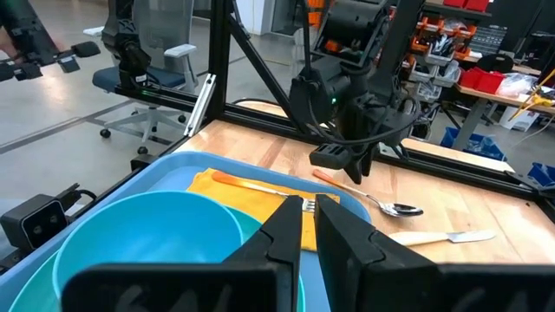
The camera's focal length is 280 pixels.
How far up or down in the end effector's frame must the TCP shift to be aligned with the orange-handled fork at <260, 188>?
151 mm down.
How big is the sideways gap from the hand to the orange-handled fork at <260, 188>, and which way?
41 mm to the left.
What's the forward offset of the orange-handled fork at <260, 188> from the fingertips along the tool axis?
313 mm forward.
